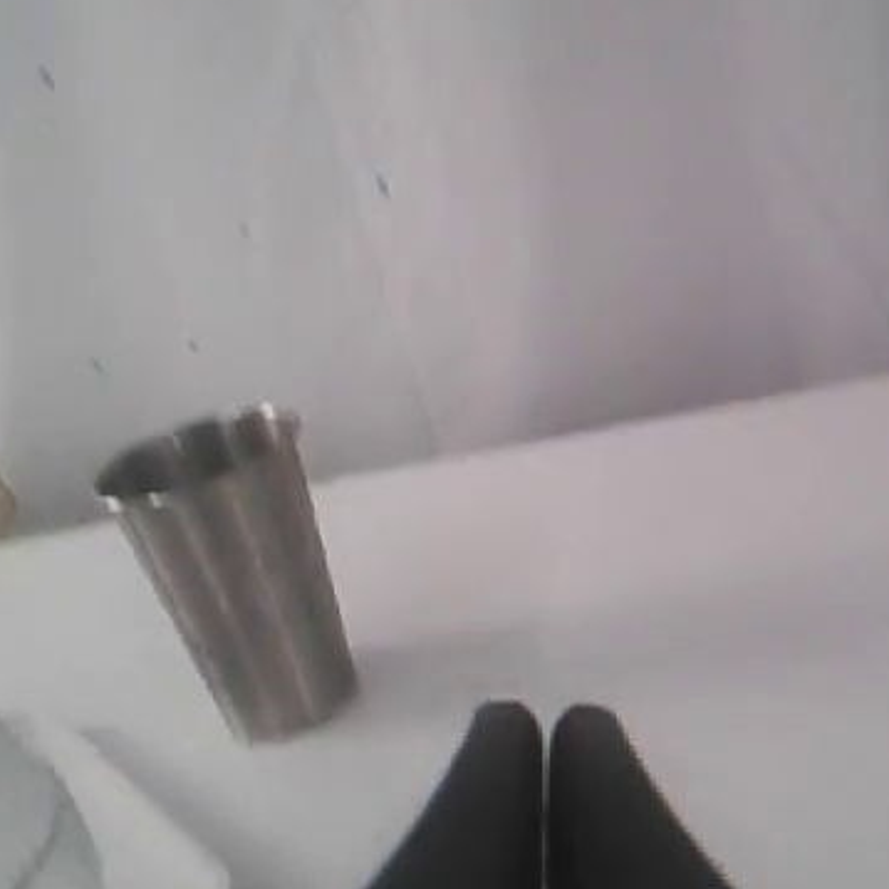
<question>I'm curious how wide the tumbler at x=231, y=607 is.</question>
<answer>73 mm.</answer>
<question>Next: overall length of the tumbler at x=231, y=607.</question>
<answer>156 mm.</answer>
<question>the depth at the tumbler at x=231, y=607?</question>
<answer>527 mm.</answer>
